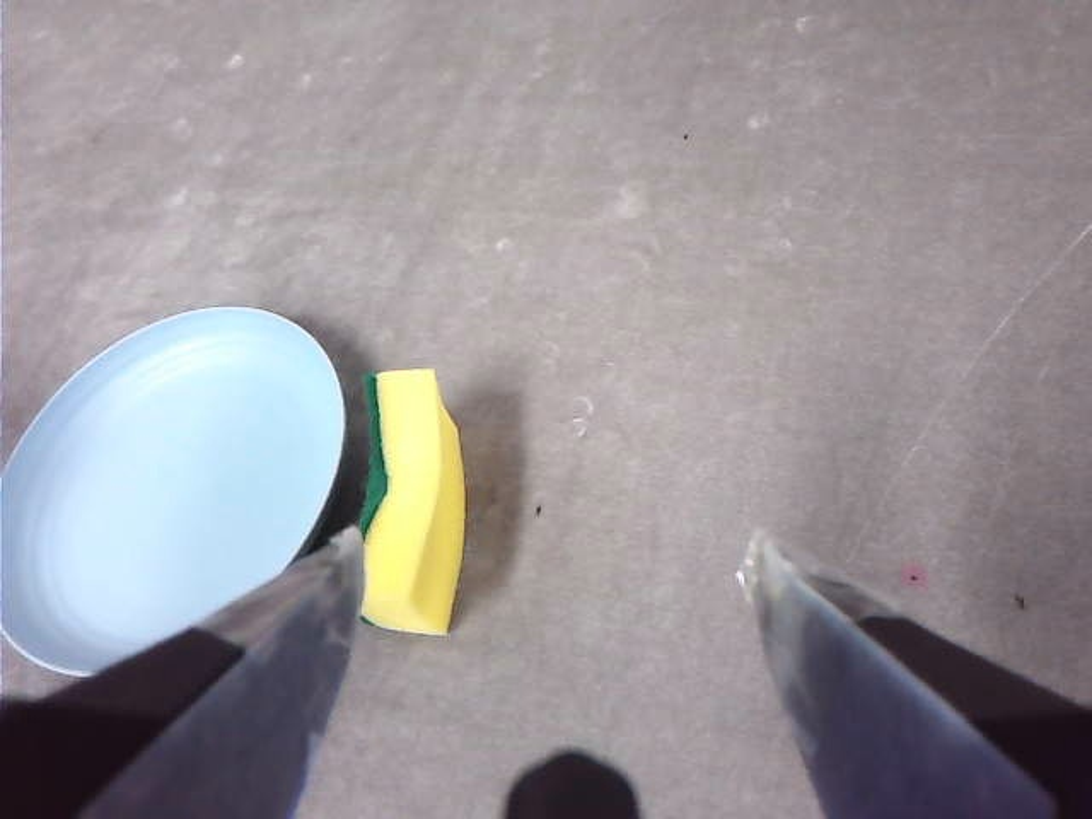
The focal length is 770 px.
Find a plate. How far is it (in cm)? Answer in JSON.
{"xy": [168, 482], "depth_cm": 40.4}
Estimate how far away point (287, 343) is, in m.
0.412
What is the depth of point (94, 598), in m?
0.379
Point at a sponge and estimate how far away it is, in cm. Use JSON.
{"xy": [415, 504], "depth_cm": 30.2}
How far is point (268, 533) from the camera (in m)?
0.375
